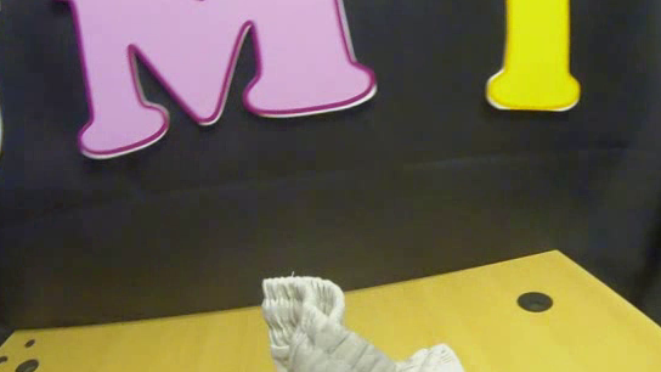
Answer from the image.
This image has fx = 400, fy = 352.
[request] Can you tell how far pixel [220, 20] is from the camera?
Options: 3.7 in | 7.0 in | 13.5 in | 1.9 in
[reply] 13.5 in
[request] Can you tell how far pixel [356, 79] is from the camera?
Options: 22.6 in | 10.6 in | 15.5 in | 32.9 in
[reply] 15.5 in
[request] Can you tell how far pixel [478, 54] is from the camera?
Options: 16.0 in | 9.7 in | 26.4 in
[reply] 16.0 in
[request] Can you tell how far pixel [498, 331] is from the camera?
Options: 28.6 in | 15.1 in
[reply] 15.1 in
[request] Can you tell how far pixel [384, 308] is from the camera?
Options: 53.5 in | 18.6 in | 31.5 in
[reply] 18.6 in
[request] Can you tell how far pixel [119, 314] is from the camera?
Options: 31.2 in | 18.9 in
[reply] 18.9 in
